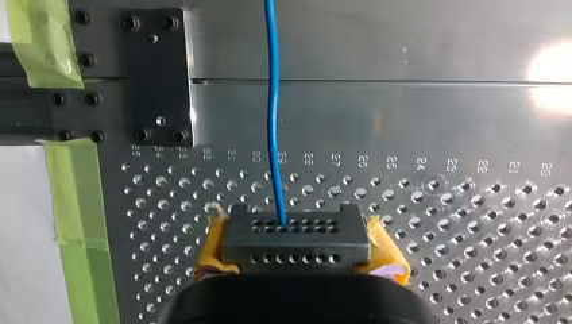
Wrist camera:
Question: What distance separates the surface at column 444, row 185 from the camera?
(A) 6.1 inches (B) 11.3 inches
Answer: B

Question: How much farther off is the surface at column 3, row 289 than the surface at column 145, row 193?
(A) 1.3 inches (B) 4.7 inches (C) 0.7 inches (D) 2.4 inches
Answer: D

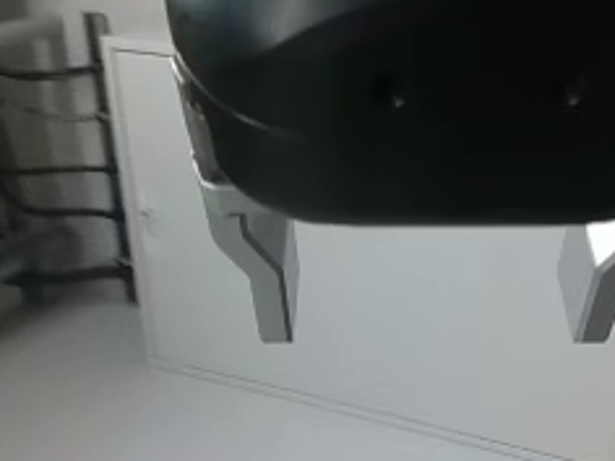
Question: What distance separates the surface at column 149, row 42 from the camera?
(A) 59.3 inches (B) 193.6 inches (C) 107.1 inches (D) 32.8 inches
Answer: A

